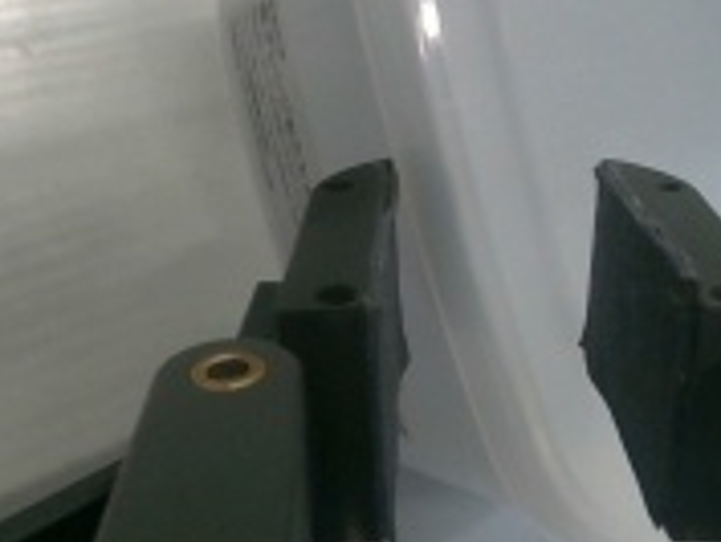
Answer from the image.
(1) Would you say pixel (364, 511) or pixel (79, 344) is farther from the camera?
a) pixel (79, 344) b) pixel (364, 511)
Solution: a
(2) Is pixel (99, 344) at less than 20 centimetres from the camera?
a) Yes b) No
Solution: a
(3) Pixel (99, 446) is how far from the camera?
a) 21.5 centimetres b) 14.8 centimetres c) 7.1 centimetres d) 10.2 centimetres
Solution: b
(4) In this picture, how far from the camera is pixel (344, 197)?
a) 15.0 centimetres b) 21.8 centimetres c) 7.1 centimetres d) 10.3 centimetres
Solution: d
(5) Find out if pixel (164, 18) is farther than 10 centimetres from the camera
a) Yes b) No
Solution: a
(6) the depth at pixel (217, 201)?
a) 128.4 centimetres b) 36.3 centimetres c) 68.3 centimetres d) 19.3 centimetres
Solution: d
